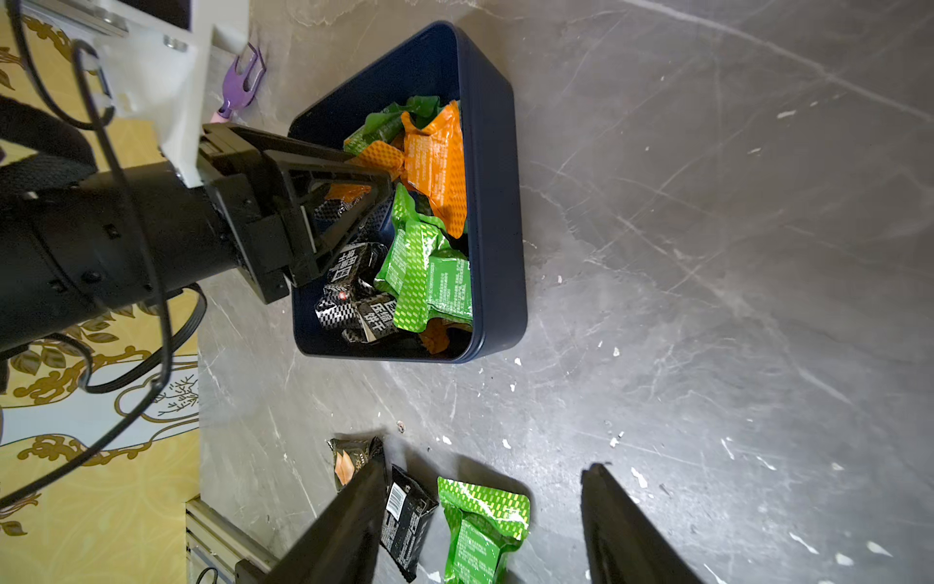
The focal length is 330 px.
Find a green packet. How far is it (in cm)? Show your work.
Location: (488, 514)
Edge pixels: (450, 530), (528, 530)
Apparent size = 528 − 450 = 78 px
Physical size ≈ 5.6 cm
Depth = focal length × physical size ÷ apparent size = 330 × 5.6 ÷ 78 = 23.7 cm
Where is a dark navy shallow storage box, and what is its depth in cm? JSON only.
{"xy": [436, 63], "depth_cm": 21.6}
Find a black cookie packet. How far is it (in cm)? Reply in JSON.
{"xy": [410, 505], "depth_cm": 25.6}
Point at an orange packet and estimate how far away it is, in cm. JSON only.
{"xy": [436, 177], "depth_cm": 20.7}
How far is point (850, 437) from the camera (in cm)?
14.1
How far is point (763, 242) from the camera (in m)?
0.157
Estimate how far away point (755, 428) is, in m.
0.158
